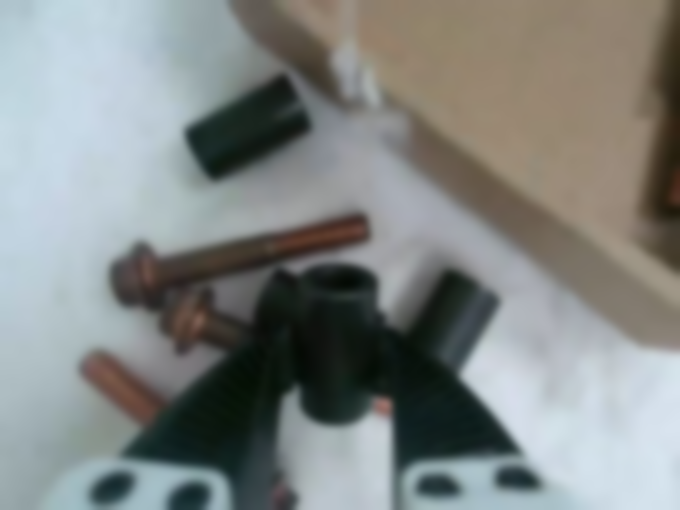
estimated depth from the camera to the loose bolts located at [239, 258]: 137mm.
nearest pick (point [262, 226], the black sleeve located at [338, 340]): The black sleeve located at [338, 340].
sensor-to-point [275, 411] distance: 106mm.
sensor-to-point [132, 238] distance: 149mm.
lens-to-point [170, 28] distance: 153mm.
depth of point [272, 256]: 138mm.
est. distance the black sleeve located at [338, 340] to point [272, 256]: 39mm.
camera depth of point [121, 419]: 144mm.
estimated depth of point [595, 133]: 140mm.
